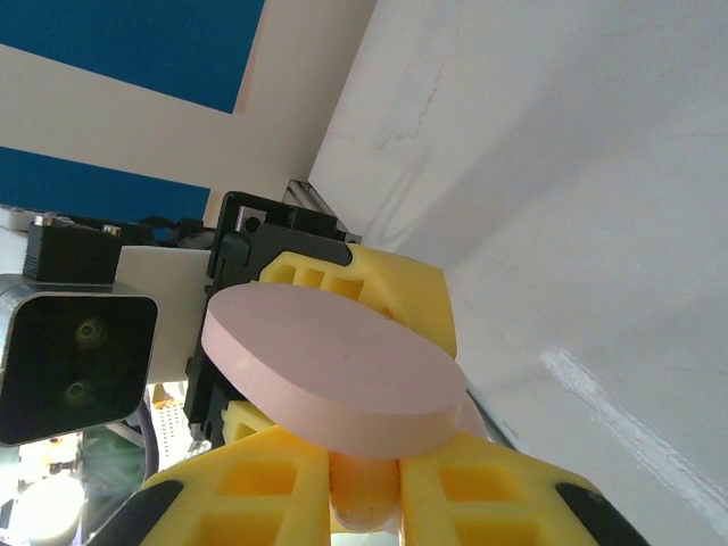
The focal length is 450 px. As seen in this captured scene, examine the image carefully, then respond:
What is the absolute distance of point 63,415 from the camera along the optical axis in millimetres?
121

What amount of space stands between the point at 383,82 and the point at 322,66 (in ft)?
0.50

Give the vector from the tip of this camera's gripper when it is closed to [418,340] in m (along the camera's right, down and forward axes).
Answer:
(0.011, -0.018, 0.008)

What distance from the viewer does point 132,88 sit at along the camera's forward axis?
1.922 feet

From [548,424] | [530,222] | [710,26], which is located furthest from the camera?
[530,222]

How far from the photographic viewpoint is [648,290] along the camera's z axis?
29.7 cm

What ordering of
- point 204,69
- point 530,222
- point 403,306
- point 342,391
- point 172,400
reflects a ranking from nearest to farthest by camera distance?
1. point 342,391
2. point 403,306
3. point 530,222
4. point 204,69
5. point 172,400

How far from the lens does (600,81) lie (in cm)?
33.8

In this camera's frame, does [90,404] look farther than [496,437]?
No

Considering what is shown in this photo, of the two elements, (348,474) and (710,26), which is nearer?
(348,474)

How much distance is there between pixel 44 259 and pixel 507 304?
341 mm

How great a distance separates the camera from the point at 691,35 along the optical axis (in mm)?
292

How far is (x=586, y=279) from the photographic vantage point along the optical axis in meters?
0.33

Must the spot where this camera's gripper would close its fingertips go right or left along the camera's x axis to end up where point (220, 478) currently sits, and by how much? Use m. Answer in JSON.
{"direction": "left", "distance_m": 0.022}

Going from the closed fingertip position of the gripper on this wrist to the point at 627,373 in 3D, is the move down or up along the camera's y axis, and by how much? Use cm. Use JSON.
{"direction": "down", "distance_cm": 3.5}

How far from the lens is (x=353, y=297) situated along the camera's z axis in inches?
4.93

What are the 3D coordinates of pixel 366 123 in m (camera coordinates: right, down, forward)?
(0.007, -0.200, 0.595)

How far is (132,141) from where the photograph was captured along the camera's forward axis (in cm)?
62.3

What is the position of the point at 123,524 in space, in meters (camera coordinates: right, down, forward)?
(-0.029, 0.031, 0.054)

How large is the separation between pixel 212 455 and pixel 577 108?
377 millimetres

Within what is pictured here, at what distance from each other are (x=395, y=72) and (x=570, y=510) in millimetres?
570

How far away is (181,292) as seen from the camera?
0.577ft

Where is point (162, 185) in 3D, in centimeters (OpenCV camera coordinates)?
(-30.4, -13.2, 67.6)

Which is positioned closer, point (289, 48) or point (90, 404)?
point (90, 404)

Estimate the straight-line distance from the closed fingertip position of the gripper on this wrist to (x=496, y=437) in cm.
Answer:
33.1

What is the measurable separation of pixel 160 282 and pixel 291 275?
2.52 inches

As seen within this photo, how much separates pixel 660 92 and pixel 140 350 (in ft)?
1.15
